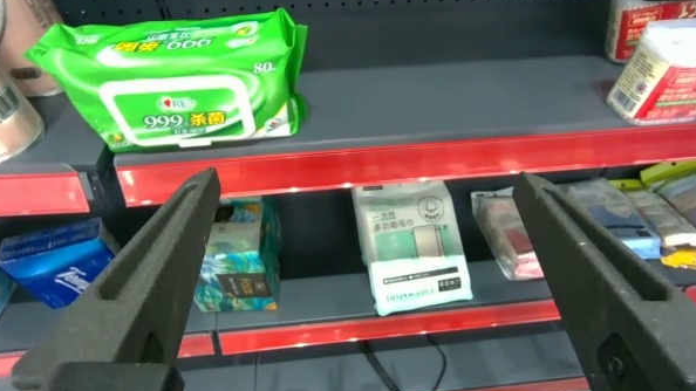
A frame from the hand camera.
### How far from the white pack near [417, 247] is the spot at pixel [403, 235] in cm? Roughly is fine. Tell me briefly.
Roughly 3 cm.

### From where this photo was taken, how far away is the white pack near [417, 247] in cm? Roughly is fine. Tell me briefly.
69 cm.

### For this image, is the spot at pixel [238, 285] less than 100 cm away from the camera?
Yes.

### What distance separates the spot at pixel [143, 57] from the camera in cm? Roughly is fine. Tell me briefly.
I'd estimate 29 cm.

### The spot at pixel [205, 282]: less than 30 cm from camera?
No.

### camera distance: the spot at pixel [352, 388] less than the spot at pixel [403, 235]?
No.

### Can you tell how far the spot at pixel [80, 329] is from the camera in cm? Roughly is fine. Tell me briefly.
It's 7 cm away.

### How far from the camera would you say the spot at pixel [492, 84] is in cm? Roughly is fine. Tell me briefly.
It's about 44 cm away.

